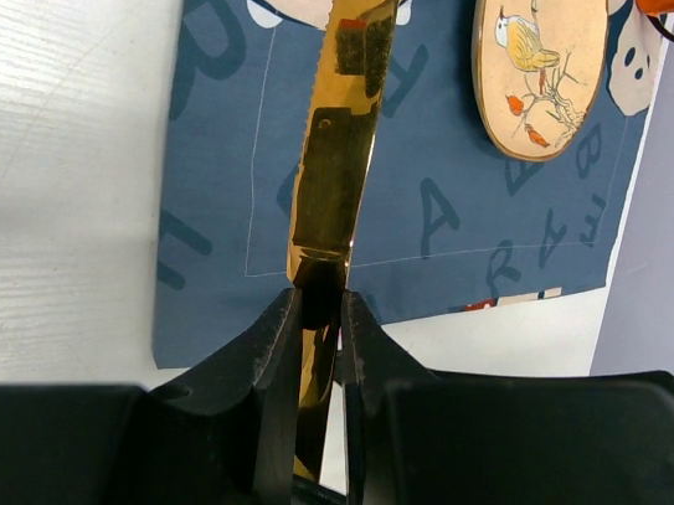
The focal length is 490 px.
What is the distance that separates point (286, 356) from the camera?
0.327ft

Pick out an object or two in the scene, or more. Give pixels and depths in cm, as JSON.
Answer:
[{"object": "plate", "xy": [543, 51], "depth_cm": 40.0}, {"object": "blue mat", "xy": [471, 225], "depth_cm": 40.2}, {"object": "white desk", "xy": [61, 187], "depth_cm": 20.7}, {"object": "gold knife", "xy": [346, 125], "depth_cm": 12.7}]

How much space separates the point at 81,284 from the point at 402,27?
0.784ft

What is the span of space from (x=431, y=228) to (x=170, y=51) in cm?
22.2

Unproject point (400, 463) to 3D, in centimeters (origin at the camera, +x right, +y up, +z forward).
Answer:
(0.4, -1.5, 3.4)

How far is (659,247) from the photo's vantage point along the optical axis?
0.658m

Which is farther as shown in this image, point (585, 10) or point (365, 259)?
point (585, 10)

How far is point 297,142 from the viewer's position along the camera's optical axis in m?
0.276

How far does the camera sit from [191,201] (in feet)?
0.803

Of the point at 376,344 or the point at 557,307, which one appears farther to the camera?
the point at 557,307

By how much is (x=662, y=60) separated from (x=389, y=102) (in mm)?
489

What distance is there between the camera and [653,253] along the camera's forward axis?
0.663 m

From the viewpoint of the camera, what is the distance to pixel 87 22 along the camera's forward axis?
0.199m

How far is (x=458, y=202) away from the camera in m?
0.384

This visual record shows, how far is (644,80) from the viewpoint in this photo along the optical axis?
55.6 cm

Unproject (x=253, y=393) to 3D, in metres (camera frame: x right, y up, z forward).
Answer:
(-0.012, -0.021, 0.072)

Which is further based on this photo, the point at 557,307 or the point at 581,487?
the point at 557,307

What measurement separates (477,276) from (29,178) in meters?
0.341
